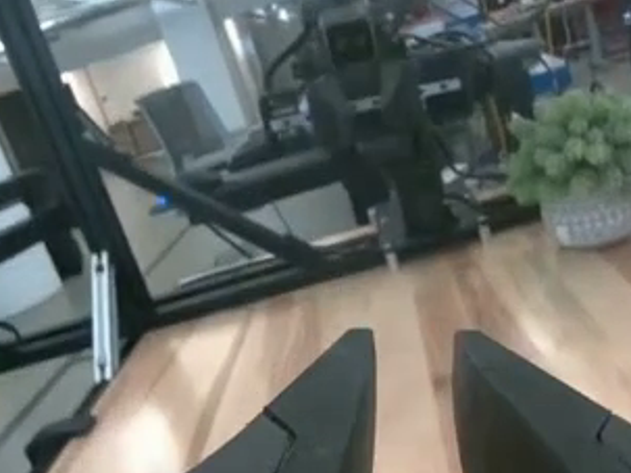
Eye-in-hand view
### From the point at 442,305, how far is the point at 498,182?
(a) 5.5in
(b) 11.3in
(b) 11.3in

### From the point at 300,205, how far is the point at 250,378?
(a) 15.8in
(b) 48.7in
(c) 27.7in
(c) 27.7in

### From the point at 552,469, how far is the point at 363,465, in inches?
0.9in

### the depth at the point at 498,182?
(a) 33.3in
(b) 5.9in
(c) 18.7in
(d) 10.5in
(a) 33.3in

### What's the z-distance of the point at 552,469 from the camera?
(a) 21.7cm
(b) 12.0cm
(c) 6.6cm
(c) 6.6cm

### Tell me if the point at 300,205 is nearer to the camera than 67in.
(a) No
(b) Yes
(b) Yes

